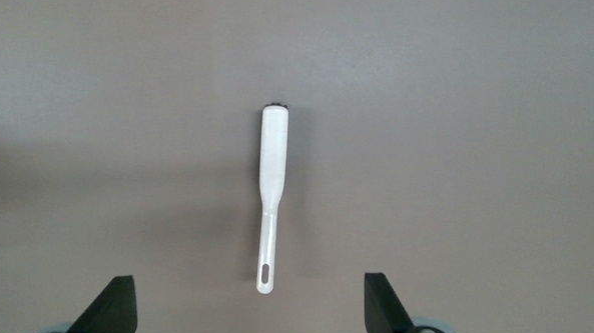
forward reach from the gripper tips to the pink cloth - pink cloth not found
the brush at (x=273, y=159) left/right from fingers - 12 mm right
